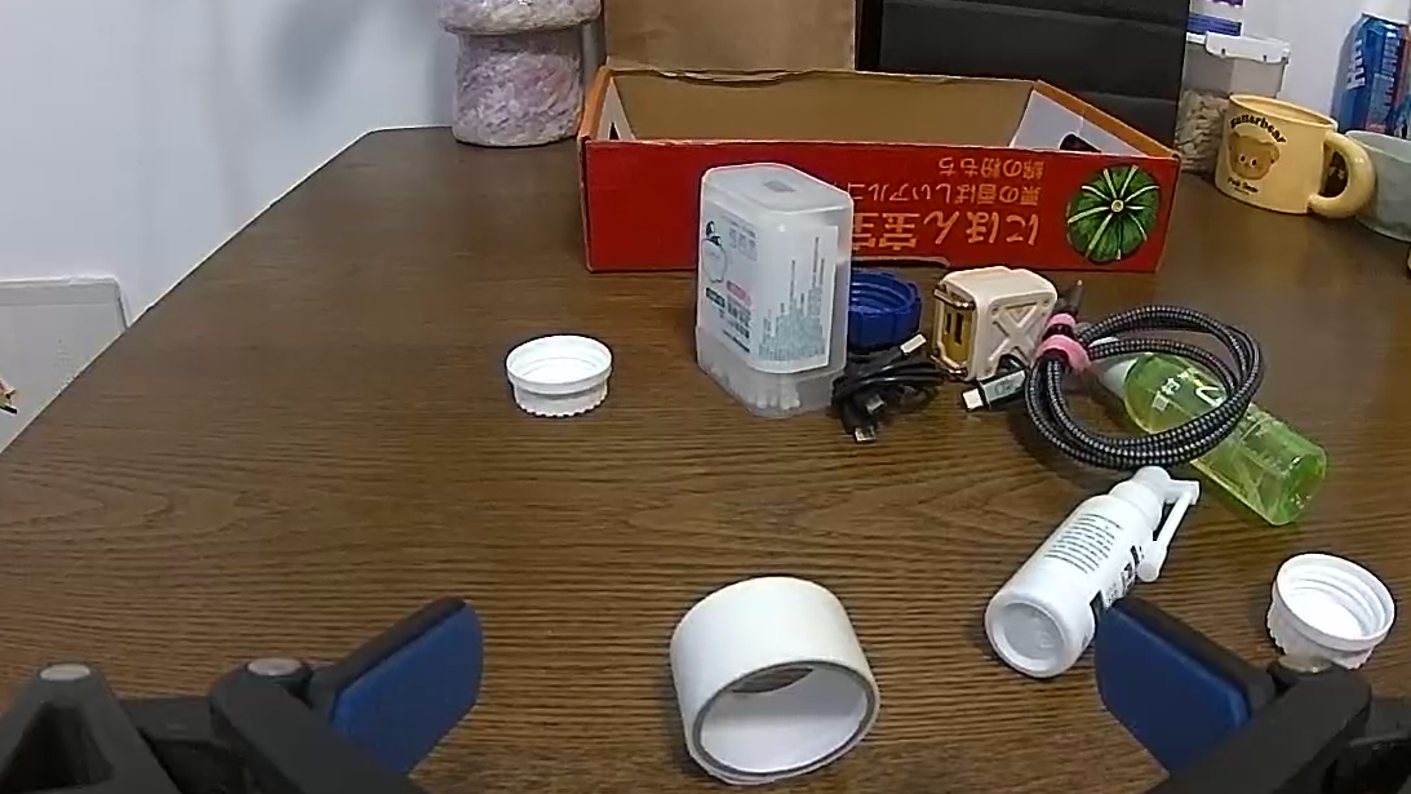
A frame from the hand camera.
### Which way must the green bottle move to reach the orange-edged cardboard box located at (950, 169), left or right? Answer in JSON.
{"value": "left"}

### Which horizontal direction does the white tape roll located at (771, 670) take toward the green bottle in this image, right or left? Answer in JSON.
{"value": "right"}

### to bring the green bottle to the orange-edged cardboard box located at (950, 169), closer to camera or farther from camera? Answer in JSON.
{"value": "farther"}

